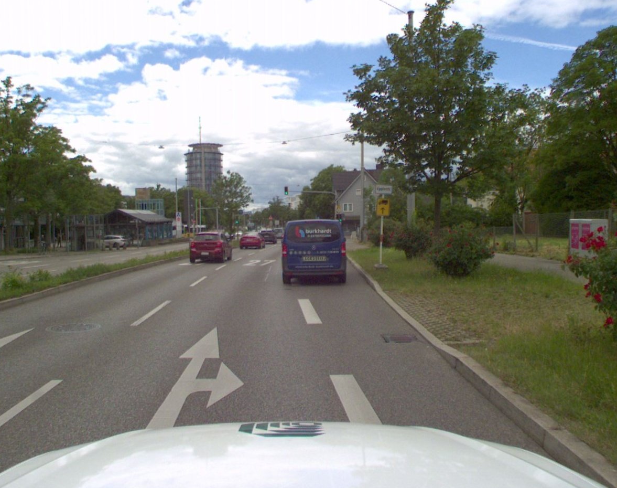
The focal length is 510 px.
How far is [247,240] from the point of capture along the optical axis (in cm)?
4175

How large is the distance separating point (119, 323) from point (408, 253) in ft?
49.6

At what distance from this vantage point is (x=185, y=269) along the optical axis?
20.2 meters

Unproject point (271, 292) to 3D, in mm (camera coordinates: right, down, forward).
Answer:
(-997, 1185, 12903)

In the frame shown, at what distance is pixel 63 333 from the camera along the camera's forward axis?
24.3ft

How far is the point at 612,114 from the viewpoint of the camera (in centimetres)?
3723

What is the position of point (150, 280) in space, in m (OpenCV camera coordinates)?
(-4.94, 1.12, 15.44)

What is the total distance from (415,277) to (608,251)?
9031 millimetres

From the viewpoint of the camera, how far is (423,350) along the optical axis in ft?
21.7

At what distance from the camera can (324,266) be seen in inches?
551

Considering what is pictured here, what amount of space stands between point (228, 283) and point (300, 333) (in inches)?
308

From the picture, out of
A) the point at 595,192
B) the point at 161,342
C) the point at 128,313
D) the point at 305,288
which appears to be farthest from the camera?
the point at 595,192

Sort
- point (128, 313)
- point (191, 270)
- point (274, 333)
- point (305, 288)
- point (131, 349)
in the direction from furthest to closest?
point (191, 270) → point (305, 288) → point (128, 313) → point (274, 333) → point (131, 349)

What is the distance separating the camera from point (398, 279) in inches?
548

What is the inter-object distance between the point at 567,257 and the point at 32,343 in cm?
668

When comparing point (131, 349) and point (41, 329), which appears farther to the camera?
point (41, 329)

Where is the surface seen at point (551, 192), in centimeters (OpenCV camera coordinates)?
(2005, -430, 4388)

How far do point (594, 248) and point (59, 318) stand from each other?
319 inches

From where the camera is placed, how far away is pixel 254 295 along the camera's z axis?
12.2 m

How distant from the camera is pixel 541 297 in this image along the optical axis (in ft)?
35.0

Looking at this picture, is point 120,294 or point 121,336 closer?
point 121,336

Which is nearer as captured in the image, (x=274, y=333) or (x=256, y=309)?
(x=274, y=333)

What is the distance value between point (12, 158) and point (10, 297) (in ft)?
103
